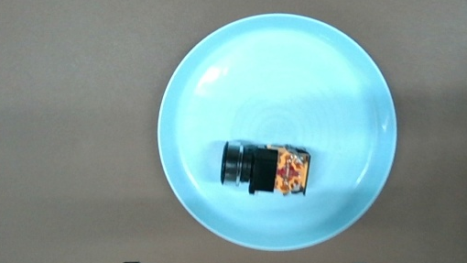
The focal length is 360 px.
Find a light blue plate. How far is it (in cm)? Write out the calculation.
Pixel: (276, 78)
Edges: (158, 131), (396, 131)
Size in the image = 396 - 158 = 238 px
True size ≈ 18.6 cm
Depth = focal length · true size / size in the image = 360 · 18.6 / 238 = 28.1 cm
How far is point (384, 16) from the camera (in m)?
0.28
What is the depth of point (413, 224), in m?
0.31
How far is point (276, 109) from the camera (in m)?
0.29
